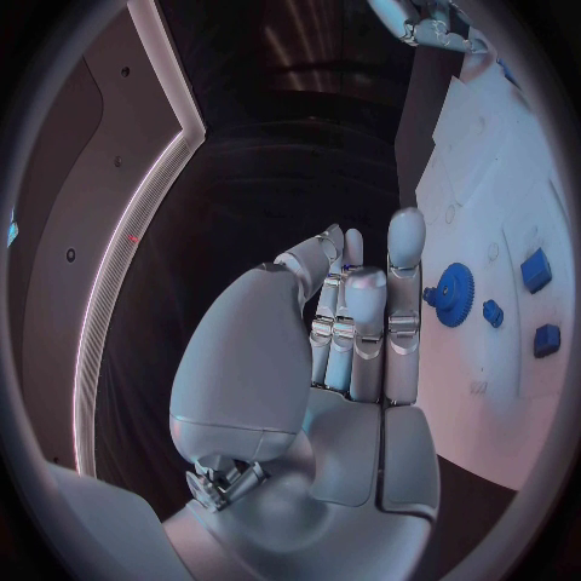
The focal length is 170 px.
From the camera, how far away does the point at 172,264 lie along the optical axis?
32.93 inches

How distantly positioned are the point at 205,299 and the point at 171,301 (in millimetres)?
251

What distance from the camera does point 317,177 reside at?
32.04 inches

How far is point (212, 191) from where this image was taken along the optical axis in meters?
0.96

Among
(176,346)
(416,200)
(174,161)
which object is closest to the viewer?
(416,200)

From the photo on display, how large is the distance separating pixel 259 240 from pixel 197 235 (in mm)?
422

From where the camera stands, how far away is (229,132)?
3.870 ft

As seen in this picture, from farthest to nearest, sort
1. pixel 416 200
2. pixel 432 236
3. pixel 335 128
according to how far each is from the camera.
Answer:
1. pixel 335 128
2. pixel 416 200
3. pixel 432 236

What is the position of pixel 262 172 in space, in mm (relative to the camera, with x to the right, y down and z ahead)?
(-192, -589, 912)

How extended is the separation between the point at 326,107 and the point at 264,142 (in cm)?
48.4

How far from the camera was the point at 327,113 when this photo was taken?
845 mm

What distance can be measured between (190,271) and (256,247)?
1.271 ft

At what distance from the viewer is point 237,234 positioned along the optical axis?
0.79 metres

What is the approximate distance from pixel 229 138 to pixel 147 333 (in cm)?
140.3

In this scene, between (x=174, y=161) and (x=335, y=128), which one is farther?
(x=174, y=161)

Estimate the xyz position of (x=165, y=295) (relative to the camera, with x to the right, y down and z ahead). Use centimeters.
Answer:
(-72.9, 1.9, 77.8)

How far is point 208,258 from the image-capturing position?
0.79 metres

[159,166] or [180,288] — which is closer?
[180,288]

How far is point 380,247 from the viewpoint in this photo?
642 millimetres

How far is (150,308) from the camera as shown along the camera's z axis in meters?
0.78

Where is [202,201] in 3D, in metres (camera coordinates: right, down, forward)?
(-0.608, -0.486, 0.954)

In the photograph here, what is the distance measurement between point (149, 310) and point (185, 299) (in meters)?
0.33

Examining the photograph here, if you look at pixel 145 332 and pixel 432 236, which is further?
pixel 145 332
